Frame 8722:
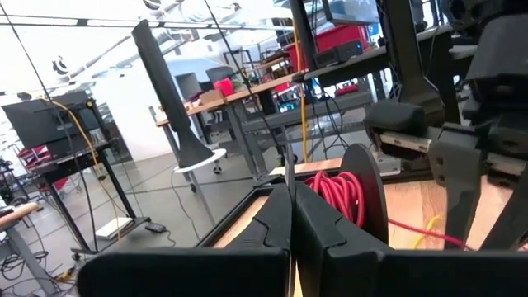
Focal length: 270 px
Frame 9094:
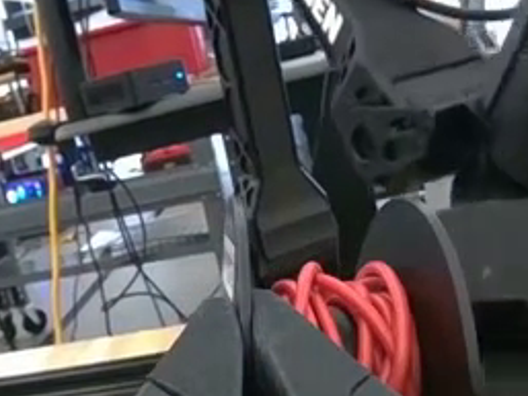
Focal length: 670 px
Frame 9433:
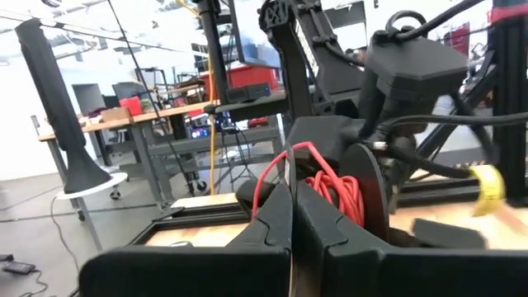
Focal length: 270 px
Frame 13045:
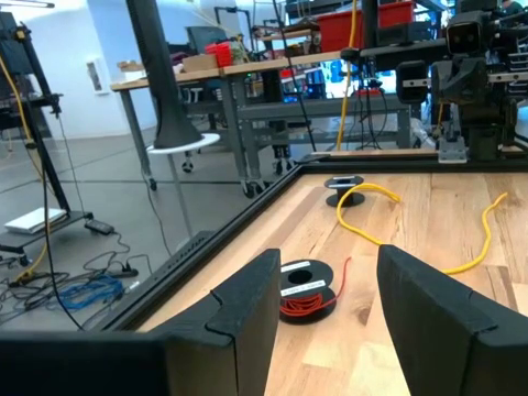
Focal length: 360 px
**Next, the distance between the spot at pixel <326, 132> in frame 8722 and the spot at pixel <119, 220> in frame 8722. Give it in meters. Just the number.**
2.233

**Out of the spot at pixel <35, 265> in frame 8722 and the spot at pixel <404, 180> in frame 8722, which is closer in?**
spot at pixel <404, 180> in frame 8722

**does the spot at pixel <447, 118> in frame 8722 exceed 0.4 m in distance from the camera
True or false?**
true

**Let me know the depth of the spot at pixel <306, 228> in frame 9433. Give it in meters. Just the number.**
0.074

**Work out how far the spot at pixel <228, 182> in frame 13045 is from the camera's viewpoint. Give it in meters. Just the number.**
3.420

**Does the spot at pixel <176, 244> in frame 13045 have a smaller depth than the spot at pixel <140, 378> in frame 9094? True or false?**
false

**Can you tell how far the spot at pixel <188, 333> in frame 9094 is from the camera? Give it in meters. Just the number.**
0.086

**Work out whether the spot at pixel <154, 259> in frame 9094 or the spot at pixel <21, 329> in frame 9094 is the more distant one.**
spot at pixel <21, 329> in frame 9094

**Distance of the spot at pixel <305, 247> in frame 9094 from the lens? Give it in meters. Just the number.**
0.527

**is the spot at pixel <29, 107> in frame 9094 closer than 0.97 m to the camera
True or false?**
false

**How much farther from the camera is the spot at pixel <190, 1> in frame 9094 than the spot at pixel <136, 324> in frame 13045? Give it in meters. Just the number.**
0.679

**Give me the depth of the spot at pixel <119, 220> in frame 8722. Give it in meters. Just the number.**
2.708

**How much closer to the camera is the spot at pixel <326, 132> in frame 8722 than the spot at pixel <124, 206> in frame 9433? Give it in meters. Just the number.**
0.877

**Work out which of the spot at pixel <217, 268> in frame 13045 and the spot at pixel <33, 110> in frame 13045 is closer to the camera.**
spot at pixel <217, 268> in frame 13045

